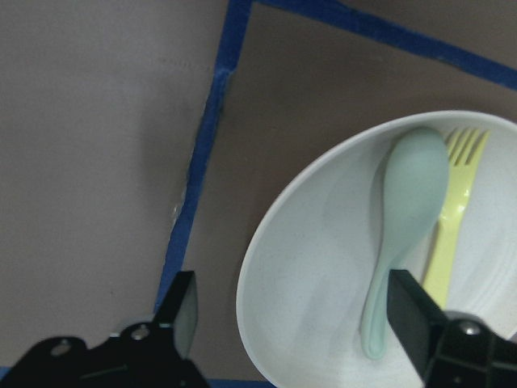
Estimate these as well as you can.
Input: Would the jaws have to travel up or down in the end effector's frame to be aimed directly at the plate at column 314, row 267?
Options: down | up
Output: down
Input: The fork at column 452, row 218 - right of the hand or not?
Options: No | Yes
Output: Yes
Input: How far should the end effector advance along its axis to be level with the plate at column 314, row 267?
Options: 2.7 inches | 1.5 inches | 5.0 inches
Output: 2.7 inches
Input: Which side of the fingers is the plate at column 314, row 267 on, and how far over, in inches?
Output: Right 0.7 inches
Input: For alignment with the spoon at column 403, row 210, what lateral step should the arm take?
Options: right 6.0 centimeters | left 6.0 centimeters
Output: right 6.0 centimeters
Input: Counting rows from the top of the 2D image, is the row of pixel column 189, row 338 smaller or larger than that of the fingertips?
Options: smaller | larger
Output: larger
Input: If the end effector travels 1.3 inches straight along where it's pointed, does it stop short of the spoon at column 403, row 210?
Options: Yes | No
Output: Yes
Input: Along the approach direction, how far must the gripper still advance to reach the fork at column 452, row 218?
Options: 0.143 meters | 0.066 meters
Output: 0.066 meters
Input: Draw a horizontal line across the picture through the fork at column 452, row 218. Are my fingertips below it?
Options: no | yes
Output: yes
